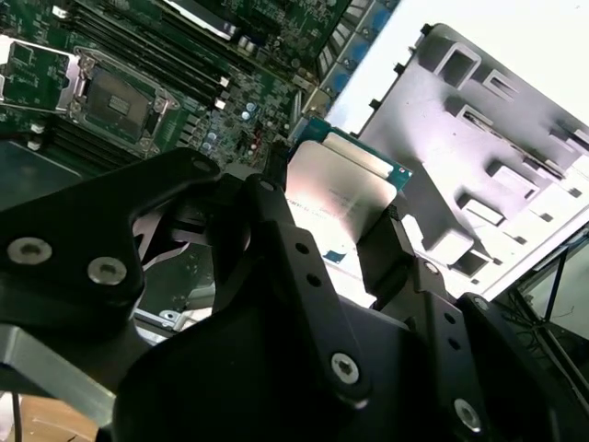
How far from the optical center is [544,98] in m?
0.355

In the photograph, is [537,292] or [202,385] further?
[537,292]

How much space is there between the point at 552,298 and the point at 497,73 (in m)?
1.215

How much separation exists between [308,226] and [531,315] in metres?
1.444

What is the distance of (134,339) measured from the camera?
68 mm

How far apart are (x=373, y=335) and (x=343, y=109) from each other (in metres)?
0.147

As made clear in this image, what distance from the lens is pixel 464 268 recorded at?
1.433 ft

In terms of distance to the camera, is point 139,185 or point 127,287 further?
point 139,185

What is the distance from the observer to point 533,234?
450 mm

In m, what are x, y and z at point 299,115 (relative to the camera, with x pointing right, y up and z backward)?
(0.005, 0.072, -0.255)

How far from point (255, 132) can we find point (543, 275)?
4.711ft

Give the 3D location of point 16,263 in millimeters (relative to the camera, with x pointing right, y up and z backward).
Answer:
(-47, -8, -61)

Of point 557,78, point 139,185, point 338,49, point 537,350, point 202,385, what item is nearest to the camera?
point 202,385

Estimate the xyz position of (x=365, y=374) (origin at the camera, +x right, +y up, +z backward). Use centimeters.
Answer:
(1.3, -2.9, -6.7)

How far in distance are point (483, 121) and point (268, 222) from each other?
0.334 m

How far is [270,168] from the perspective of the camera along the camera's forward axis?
144 mm

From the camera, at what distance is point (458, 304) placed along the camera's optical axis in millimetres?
115

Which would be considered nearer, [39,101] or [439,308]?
[439,308]

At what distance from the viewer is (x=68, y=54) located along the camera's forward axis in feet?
1.037

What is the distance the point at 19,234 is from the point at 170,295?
243mm

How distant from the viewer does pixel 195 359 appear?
2.48 inches

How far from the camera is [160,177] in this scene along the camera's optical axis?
0.324 ft

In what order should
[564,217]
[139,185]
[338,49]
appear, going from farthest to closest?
[564,217]
[338,49]
[139,185]
